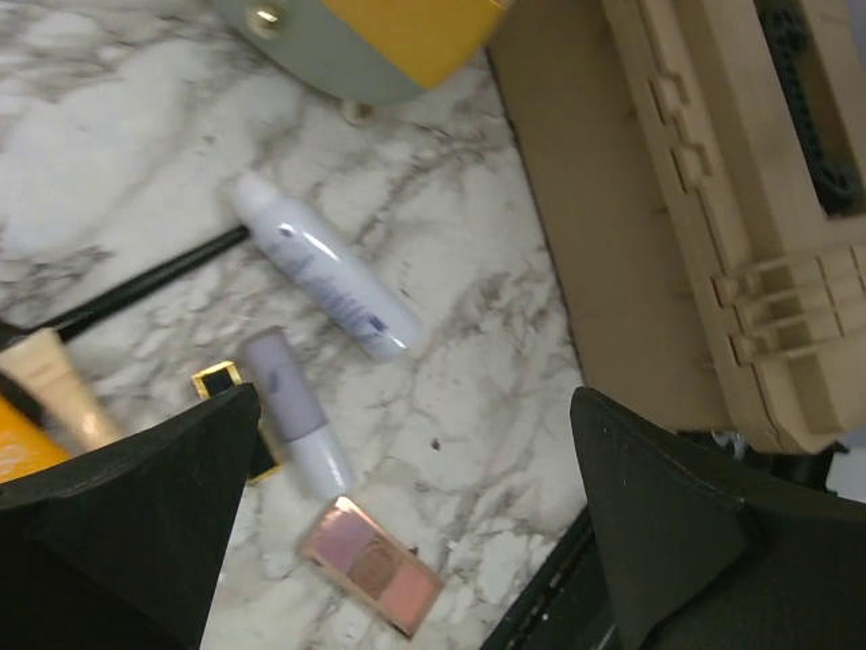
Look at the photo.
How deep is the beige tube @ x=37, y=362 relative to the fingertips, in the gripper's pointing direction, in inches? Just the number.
4
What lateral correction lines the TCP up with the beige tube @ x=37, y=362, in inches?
8 left
